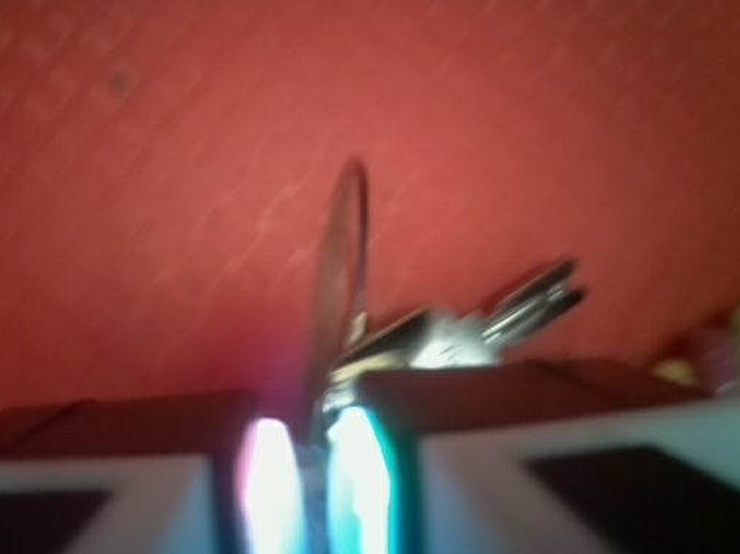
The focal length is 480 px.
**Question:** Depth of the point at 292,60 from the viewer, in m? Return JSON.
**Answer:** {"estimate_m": 0.096}

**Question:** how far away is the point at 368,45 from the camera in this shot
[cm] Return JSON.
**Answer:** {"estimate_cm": 9.9}

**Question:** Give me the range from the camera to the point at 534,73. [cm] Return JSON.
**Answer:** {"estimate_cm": 10.6}

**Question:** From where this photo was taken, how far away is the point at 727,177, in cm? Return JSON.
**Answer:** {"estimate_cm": 11.4}

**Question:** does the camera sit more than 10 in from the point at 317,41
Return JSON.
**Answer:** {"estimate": false}

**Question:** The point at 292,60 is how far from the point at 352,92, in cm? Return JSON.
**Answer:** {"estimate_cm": 1.4}

